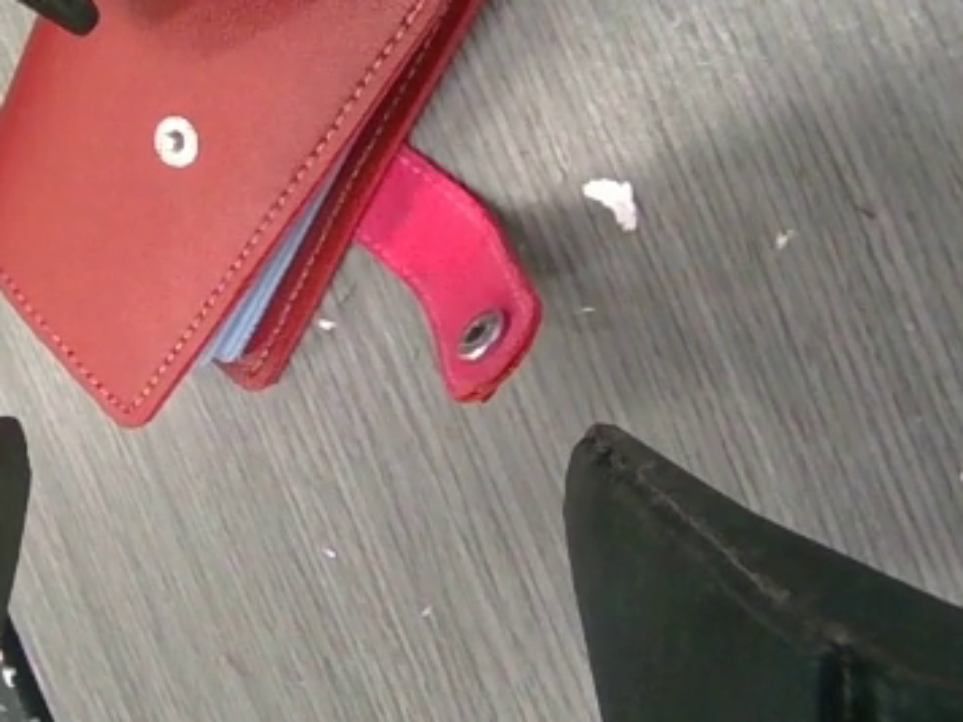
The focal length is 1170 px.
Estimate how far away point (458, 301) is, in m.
0.199
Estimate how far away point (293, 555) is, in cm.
24.9
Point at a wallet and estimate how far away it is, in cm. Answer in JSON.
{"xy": [201, 158], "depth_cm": 20.6}
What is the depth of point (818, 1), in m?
0.170
